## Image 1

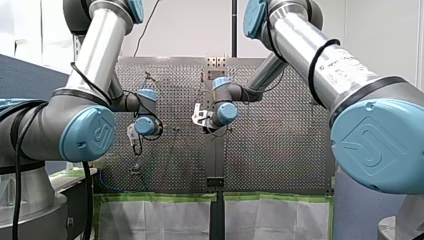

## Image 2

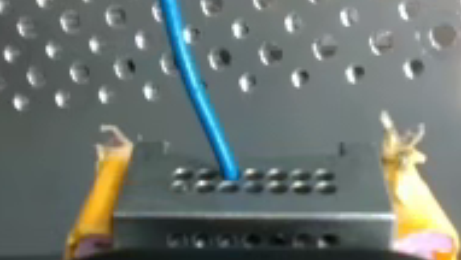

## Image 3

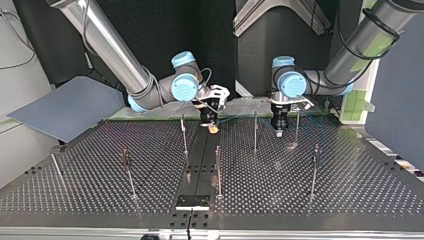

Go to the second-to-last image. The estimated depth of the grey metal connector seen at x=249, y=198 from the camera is 0.11 metres.
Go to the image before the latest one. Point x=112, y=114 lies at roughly 0.29 metres from the camera.
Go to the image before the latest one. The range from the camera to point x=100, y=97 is 0.29 metres.
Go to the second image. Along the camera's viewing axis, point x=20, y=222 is 0.32 metres out.
